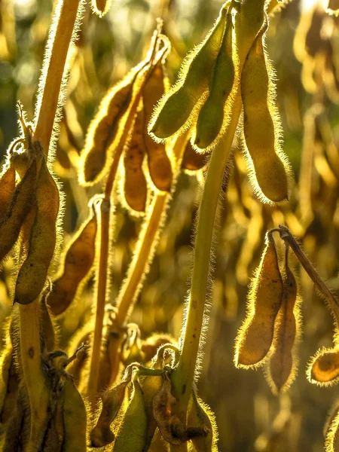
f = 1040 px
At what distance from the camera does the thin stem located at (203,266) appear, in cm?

28.9 centimeters

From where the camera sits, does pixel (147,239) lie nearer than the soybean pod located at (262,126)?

Nope

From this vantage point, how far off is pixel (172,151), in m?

0.339 meters

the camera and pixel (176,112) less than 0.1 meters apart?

Nope

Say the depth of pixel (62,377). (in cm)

29.9 centimeters

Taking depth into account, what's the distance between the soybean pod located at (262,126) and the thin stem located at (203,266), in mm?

42 millimeters

